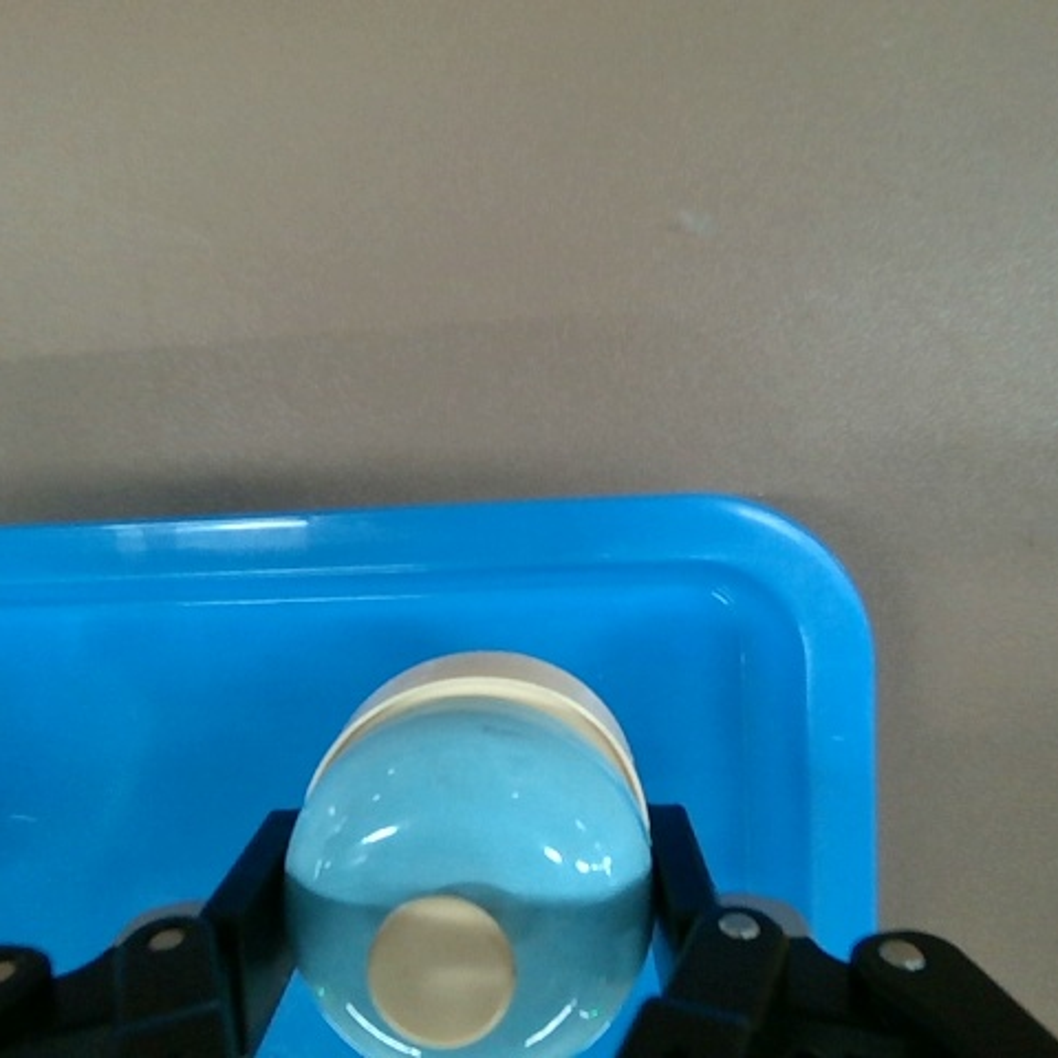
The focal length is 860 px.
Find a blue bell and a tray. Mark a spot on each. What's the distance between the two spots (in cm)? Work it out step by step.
Blue bell: pixel (479, 816), depth ≈ 11.9 cm
Tray: pixel (836, 660), depth ≈ 17.5 cm
Offset across the image ≈ 7.1 cm
Depth offset = 17.5 − 11.9 = 5.6 cm
Distance = √(offset across the image² + depth offset²) = √(7.1² + 5.6²) = 9.0 cm
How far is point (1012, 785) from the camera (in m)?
0.204
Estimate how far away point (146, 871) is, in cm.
23.5
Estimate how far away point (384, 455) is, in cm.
21.4
